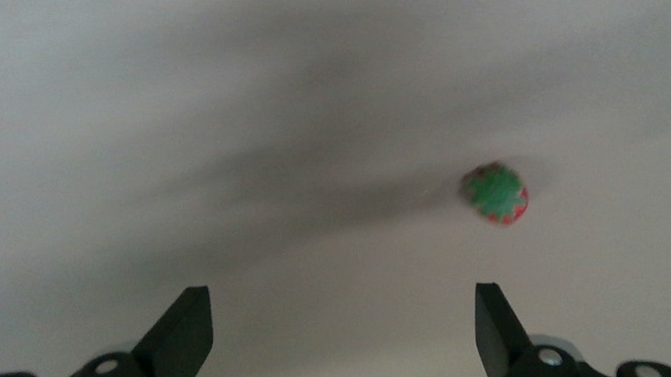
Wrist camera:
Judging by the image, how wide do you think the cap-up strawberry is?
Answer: ~1.5 inches.
